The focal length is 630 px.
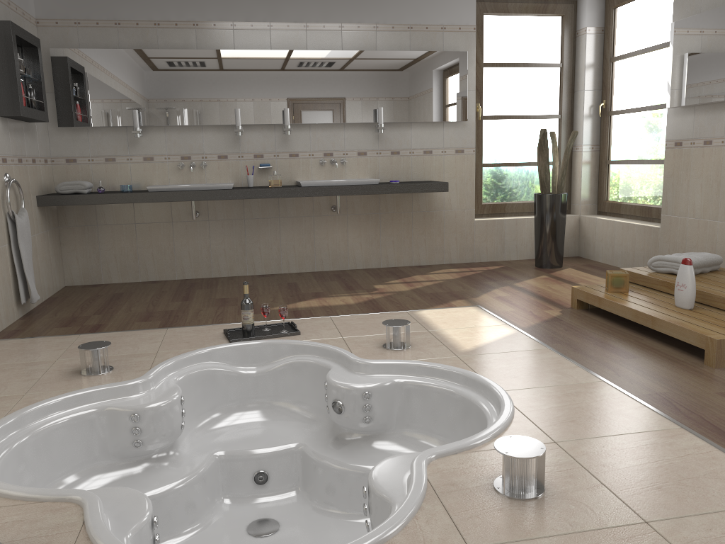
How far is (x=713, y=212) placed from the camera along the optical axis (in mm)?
4361

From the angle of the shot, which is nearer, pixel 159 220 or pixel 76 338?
pixel 76 338

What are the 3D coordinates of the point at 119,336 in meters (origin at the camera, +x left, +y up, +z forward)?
(1.42, -0.38, 3.66)

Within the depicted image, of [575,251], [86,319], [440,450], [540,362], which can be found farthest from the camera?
[575,251]

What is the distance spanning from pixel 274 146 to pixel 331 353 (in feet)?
8.86

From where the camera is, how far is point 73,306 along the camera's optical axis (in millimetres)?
4504

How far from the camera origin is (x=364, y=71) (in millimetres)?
5382

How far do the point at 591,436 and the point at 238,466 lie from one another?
167 cm

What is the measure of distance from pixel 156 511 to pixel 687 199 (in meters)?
4.09

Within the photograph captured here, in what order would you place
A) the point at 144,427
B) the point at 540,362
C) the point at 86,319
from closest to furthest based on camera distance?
the point at 144,427 < the point at 540,362 < the point at 86,319

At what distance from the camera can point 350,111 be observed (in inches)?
213

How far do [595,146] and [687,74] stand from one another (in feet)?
5.24

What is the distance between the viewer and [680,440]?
2.16 m

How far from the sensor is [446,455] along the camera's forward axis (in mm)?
2084

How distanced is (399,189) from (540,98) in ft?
6.22

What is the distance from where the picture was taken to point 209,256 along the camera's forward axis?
5.47 m

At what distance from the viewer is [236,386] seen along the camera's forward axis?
3.36 m

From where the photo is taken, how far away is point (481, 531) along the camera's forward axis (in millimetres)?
1659

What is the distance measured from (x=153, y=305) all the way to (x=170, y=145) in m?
1.53

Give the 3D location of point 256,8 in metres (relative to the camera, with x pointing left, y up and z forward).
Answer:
(0.88, 2.19, 5.21)

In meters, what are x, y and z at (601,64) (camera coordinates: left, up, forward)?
(-2.23, 1.94, 5.87)

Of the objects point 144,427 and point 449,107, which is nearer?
point 144,427

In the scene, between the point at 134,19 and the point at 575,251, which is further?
the point at 575,251
